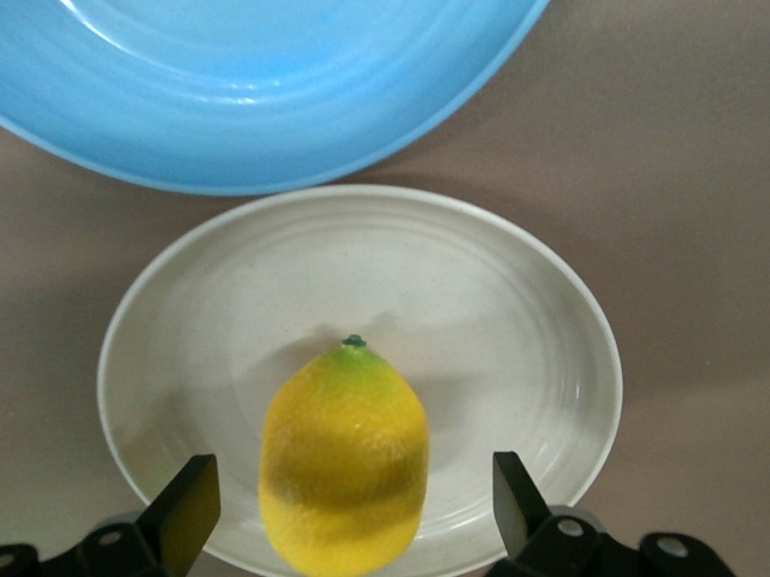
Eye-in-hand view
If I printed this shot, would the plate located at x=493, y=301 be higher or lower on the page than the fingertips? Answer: Higher.
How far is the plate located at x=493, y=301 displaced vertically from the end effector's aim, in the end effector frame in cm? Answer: up by 5.5
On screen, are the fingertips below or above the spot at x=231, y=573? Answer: Above.
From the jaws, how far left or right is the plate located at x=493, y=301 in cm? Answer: right by 4.9
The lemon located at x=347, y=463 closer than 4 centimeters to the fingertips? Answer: Yes.
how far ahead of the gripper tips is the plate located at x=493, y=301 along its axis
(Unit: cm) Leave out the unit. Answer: 0.8
